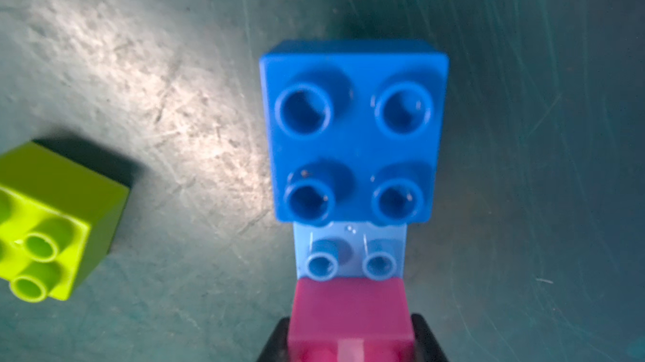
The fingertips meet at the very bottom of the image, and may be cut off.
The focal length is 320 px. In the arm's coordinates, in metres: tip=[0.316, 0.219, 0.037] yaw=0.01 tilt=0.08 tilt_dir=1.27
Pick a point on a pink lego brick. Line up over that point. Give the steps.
Pink lego brick: at (351, 333)
Where the gripper would land: (358, 353)
Offset right in the image ≈ -0.003 m
Offset up in the image ≈ 0.020 m
Image right, in the arm's axes = (cos(yaw), sin(yaw)) = (cos(0.01), sin(0.01)) = (1.000, 0.010)
Image up, in the arm's axes = (-sin(yaw), cos(yaw)) = (-0.010, 1.000)
Move = offset right × image right + offset up × image up = -0.003 × (1.000, 0.010) + 0.020 × (-0.010, 1.000) = (-0.003, 0.020) m
New position = tip + move = (0.316, 0.219) + (-0.003, 0.020) = (0.313, 0.239) m
Distance to move = √((-0.003)² + 0.020²) = 0.02022 m
Already lined up (within 0.02 m)? 0.02022 ≥ 0.02, so no
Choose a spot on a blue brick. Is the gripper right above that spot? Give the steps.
Blue brick: at (355, 97)
Where the gripper would land: (358, 353)
Offset right in the image ≈ -0.002 m
Offset up in the image ≈ 0.071 m
Image right, in the arm's axes = (cos(yaw), sin(yaw)) = (cos(0.01), sin(0.01)) = (1.000, 0.010)
Image up, in the arm's axes = (-sin(yaw), cos(yaw)) = (-0.010, 1.000)
Move = offset right × image right + offset up × image up = -0.002 × (1.000, 0.010) + 0.071 × (-0.010, 1.000) = (-0.003, 0.071) m
New position = tip + move = (0.316, 0.219) + (-0.003, 0.071) = (0.313, 0.290) m
Distance to move = √((-0.003)² + 0.071²) = 0.071 m
Lined up (within 0.02 m)? 0.071 ≥ 0.02, so no
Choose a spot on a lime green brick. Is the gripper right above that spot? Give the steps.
Lime green brick: at (35, 213)
Where the gripper would land: (358, 353)
Offset right in the image ≈ -0.088 m
Offset up in the image ≈ 0.038 m
Image right, in the arm's axes = (cos(yaw), sin(yaw)) = (cos(0.01), sin(0.01)) = (1.000, 0.010)
Image up, in the arm's axes = (-sin(yaw), cos(yaw)) = (-0.010, 1.000)
Move = offset right × image right + offset up × image up = -0.088 × (1.000, 0.010) + 0.038 × (-0.010, 1.000) = (-0.088, 0.037) m
New position = tip + move = (0.316, 0.219) + (-0.088, 0.037) = (0.228, 0.256) m
Distance to move = √((-0.088)² + 0.037²) = 0.095 m
Lined up (within 0.02 m)? 0.095 ≥ 0.02, so no
